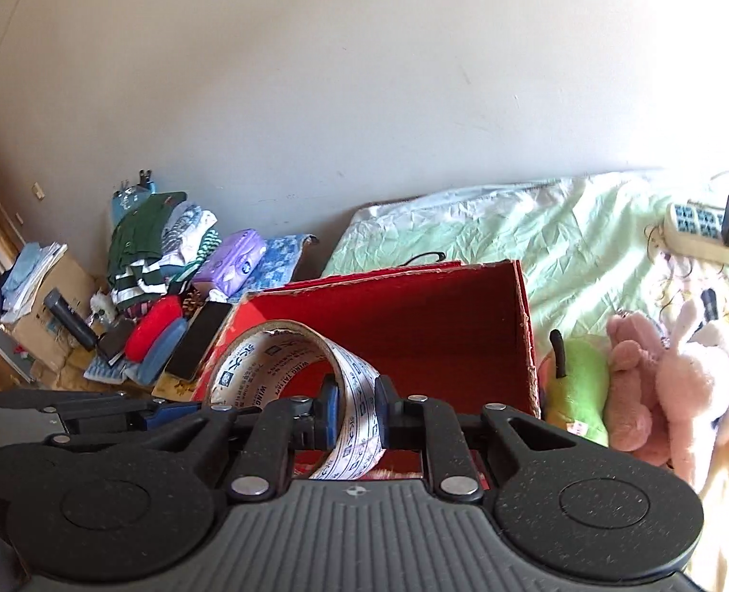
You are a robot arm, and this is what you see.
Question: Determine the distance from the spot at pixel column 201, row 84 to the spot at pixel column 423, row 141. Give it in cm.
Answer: About 50.2cm apart.

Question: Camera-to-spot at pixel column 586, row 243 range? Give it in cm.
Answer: 45.0cm.

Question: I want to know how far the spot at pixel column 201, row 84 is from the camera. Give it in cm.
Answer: I'd estimate 63.1cm.

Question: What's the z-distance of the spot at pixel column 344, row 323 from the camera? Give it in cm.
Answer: Roughly 39.6cm from the viewpoint.

